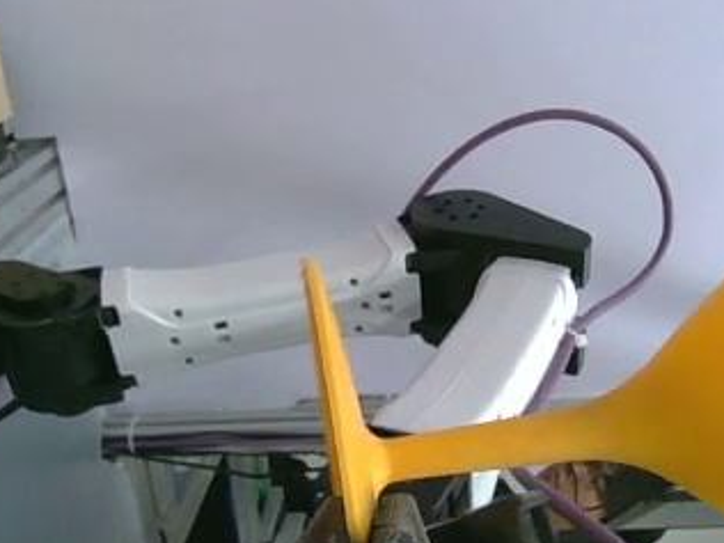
distance point x=548, y=10 and point x=321, y=257
Options: 59 cm | 33 cm

33 cm

Tell me the distance from the camera to point x=548, y=10.
Options: 38 cm | 19 cm | 76 cm | 149 cm

76 cm

Would you say point x=106, y=207 or point x=90, y=358 is farther from the camera?
Options: point x=106, y=207 | point x=90, y=358

point x=106, y=207

How much distance separates the camera from point x=175, y=63?
Options: 41 cm | 80 cm

80 cm

closer to camera: point x=321, y=257 or point x=722, y=56?
Options: point x=722, y=56 | point x=321, y=257

point x=321, y=257

